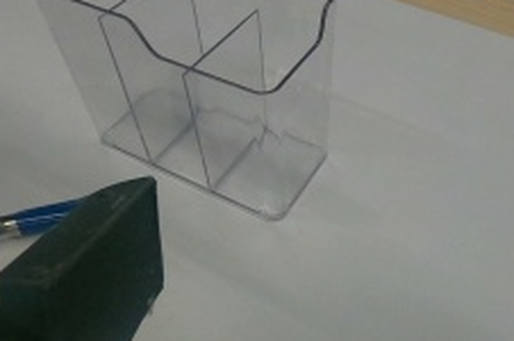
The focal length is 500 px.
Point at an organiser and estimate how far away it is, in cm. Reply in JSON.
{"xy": [192, 32], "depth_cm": 26.4}
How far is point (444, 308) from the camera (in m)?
0.23
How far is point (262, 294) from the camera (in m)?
0.23
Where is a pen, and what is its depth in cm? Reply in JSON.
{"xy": [28, 223], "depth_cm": 24.5}
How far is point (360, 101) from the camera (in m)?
0.32
